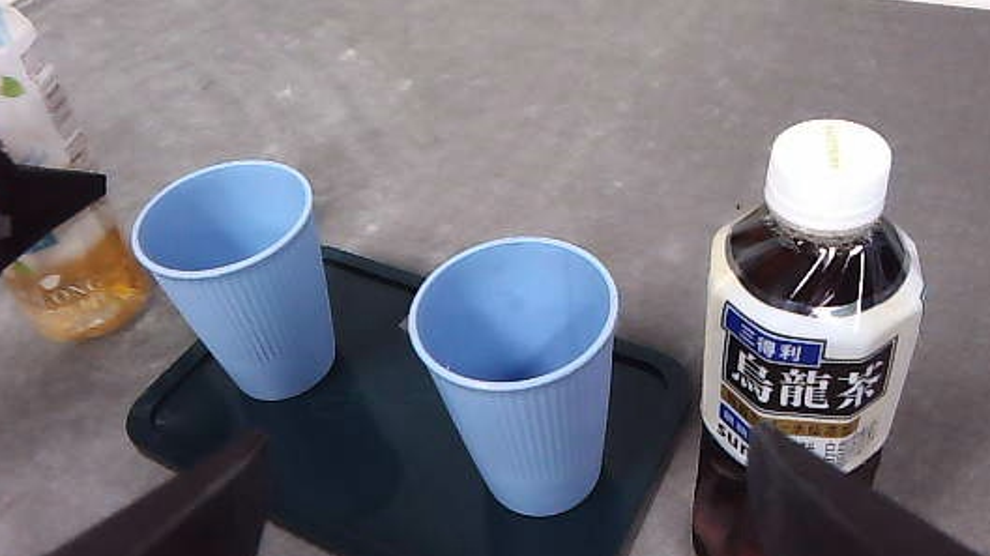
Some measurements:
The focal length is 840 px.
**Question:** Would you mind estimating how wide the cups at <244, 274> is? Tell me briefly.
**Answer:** The cups at <244, 274> measure 7.5cm across.

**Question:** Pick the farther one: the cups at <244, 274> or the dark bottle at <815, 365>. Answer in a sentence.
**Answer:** Of the cups at <244, 274> and the dark bottle at <815, 365>, the one farther from the camera is the cups.

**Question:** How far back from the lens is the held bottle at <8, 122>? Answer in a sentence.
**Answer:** The held bottle at <8, 122> appears at a camera distance of 38.3cm.

